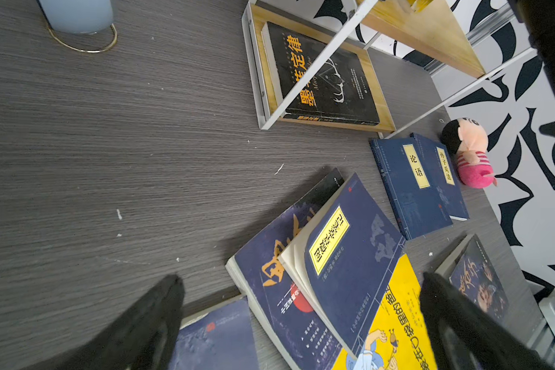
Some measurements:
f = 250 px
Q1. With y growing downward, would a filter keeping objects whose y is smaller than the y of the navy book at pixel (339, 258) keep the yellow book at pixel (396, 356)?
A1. no

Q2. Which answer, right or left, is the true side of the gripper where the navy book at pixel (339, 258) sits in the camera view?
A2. right

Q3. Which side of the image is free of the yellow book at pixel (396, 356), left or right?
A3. left

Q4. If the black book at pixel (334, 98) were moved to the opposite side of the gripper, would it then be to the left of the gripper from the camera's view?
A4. yes

